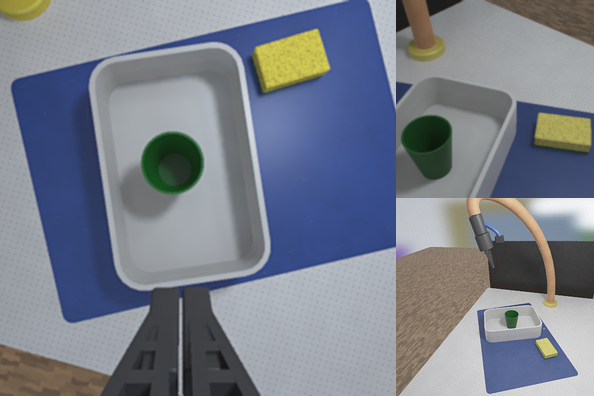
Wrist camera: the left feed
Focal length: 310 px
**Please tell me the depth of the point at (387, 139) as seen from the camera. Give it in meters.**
0.472 metres

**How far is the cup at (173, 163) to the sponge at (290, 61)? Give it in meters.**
0.215 metres

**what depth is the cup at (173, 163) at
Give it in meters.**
0.452 metres

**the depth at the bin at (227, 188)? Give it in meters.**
0.459 metres

